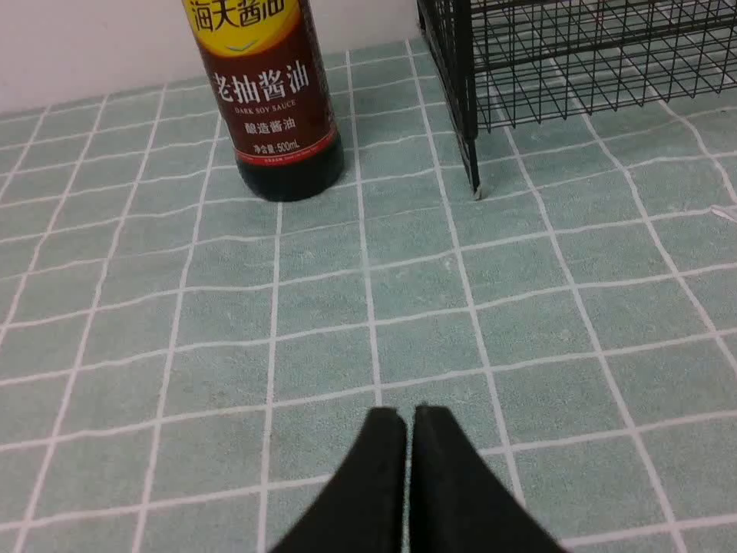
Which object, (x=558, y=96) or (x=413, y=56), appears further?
(x=413, y=56)

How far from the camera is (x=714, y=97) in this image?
427 millimetres

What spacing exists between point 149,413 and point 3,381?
0.263 feet

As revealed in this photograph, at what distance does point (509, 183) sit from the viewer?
15.35 inches

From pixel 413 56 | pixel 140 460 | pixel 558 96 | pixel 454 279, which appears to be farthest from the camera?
pixel 413 56

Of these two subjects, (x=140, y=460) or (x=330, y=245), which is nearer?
(x=140, y=460)

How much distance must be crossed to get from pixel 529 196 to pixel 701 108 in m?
0.14

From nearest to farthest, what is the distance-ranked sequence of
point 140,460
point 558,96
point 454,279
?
1. point 140,460
2. point 454,279
3. point 558,96

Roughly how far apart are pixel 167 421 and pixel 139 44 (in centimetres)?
34.5

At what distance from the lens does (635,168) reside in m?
0.39

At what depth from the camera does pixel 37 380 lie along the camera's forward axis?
12.85 inches

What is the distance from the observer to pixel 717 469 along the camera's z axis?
0.24 m

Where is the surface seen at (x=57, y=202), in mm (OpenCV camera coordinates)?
(-192, -46, 440)

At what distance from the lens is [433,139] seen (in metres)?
0.44

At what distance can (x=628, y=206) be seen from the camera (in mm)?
361

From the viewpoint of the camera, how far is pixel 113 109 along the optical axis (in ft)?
1.74

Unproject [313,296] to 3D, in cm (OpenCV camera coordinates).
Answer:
(-2.7, 1.0, 34.3)

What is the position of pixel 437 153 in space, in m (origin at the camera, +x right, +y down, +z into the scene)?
(0.042, -0.075, 0.423)

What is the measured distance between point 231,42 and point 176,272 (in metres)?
0.12

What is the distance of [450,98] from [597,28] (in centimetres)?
13.7

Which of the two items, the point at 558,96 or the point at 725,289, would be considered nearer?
the point at 725,289

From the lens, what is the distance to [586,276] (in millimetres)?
327

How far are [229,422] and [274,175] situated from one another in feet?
0.50
